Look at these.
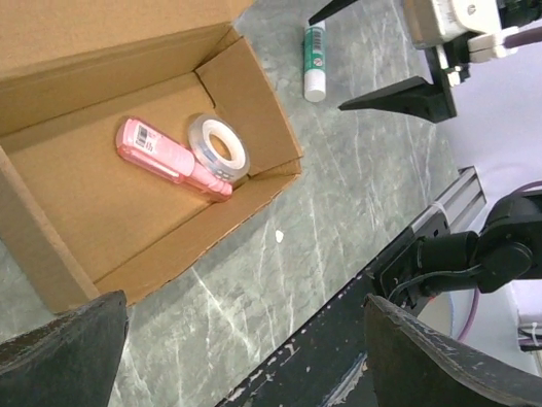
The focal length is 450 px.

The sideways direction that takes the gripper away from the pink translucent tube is right.
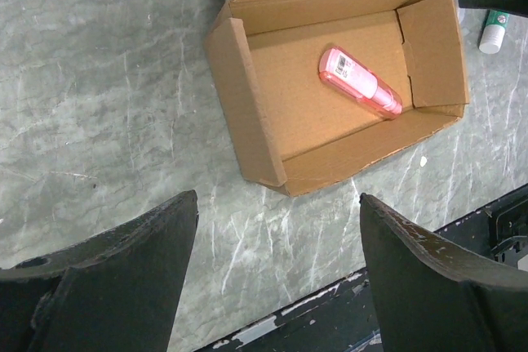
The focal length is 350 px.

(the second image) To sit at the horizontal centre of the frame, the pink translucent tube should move left.
